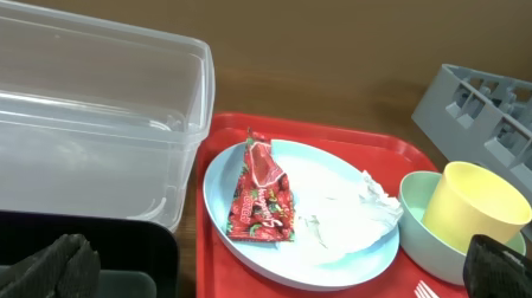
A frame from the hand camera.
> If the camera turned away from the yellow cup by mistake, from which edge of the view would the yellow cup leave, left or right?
Right.
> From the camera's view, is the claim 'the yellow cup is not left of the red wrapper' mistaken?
No.
